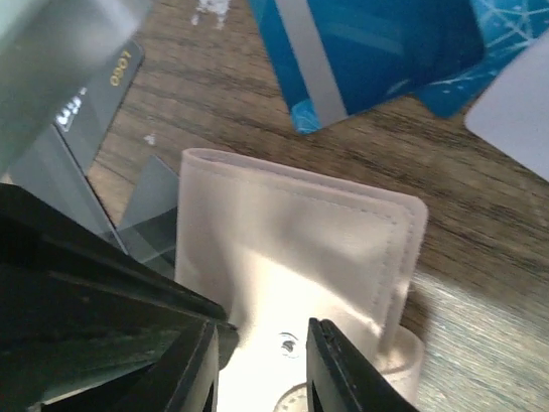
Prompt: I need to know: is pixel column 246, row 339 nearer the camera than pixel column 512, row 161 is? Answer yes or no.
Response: no

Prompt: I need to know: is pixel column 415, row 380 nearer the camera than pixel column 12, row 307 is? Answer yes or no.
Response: no

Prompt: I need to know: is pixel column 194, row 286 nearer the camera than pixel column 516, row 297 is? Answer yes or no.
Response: no

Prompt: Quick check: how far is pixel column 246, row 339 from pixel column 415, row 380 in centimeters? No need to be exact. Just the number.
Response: 5

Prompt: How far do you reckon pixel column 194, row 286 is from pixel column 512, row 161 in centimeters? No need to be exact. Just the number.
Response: 10

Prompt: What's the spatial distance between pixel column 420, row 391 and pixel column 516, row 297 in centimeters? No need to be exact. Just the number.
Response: 4

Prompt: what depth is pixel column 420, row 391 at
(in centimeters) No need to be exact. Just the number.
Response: 12

